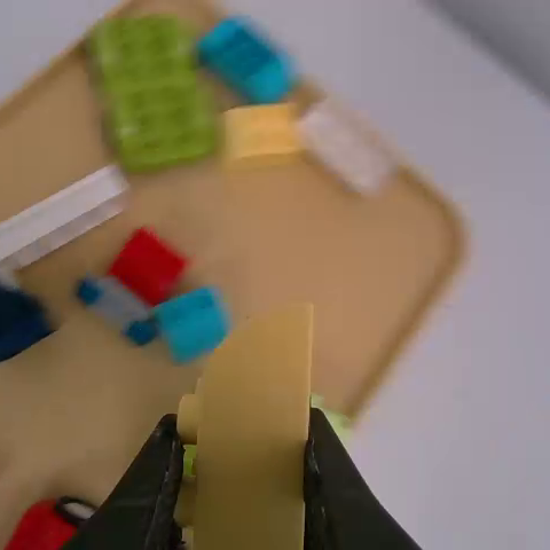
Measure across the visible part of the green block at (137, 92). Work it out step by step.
True size ≈ 5.5 cm
Edge pixels: (105, 101), (196, 77)
Size in the image = √((196 − 105)² + (101 − 77)²) = 94 px
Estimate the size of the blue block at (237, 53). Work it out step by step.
True size ≈ 5.9 cm
Edge pixels: (212, 30), (284, 95)
Size in the image = √((284 − 212)² + (95 − 30)²) = 97 px
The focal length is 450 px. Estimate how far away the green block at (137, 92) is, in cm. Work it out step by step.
Depth = focal length × true size / size in the image = 450 × 5.5 / 94 = 26.3 cm
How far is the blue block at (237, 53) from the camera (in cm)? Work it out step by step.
Depth = focal length × true size / size in the image = 450 × 5.9 / 97 = 27.4 cm
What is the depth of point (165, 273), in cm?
23.0
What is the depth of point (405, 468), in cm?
25.6
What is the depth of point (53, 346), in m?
0.239
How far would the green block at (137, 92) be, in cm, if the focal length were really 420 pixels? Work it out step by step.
Depth = focal length × true size / size in the image = 420 × 5.5 / 94 = 24.6 cm
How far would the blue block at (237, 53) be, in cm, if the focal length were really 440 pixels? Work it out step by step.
Depth = focal length × true size / size in the image = 440 × 5.9 / 97 = 26.8 cm
